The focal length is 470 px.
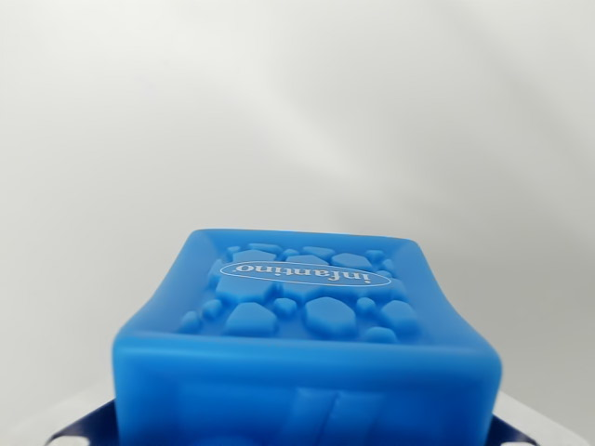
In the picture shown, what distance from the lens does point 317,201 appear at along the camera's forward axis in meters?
0.206

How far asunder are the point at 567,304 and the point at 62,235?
0.232m

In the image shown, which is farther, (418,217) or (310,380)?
(418,217)

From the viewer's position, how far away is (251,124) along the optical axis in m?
0.196

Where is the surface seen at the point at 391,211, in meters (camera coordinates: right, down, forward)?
(0.039, -0.006, 0.208)

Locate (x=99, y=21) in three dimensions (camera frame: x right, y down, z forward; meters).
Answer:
(-0.080, -0.079, 0.184)

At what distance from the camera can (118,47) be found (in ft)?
0.612

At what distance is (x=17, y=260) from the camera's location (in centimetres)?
21.0

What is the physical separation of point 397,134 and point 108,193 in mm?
126

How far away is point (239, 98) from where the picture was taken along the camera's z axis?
193mm

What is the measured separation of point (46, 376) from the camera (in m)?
0.227

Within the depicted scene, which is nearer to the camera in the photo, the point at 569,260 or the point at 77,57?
the point at 77,57

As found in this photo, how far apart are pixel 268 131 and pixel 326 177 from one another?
3.2 cm

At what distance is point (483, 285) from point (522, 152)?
6.2cm

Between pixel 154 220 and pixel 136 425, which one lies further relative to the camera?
pixel 154 220

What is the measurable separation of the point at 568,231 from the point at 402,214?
75 mm

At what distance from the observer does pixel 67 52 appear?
187 millimetres

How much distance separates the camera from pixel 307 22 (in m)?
0.185

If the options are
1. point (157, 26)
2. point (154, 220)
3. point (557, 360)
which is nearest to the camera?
point (157, 26)

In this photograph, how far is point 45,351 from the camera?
0.733 ft

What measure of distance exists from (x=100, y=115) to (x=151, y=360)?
0.153 m

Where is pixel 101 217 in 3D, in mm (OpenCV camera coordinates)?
(-88, -3, 206)

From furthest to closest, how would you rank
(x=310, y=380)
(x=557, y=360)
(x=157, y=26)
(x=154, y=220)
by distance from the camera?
1. (x=557, y=360)
2. (x=154, y=220)
3. (x=157, y=26)
4. (x=310, y=380)
